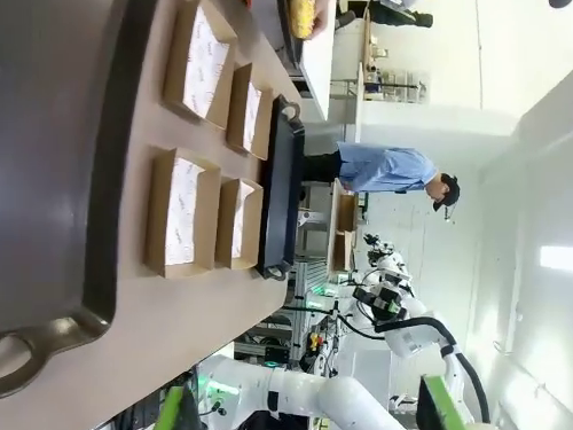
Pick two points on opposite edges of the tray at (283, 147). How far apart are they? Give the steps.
Actual size ≈ 40.9 cm
Opposite edges: (272, 277), (288, 102)
Apparent size = √((288 − 272)² + (277 − 102)²) = 176 px
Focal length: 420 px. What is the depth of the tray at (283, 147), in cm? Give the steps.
Distance from the camera = focal length × actual size ÷ apparent size = 420 × 40.9 ÷ 176 = 97.6 cm
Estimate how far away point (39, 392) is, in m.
0.275
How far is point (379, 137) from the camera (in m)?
4.494
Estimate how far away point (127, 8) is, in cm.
32.7
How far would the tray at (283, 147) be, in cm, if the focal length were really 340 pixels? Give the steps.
Distance from the camera = focal length × actual size ÷ apparent size = 340 × 40.9 ÷ 176 = 79.0 cm
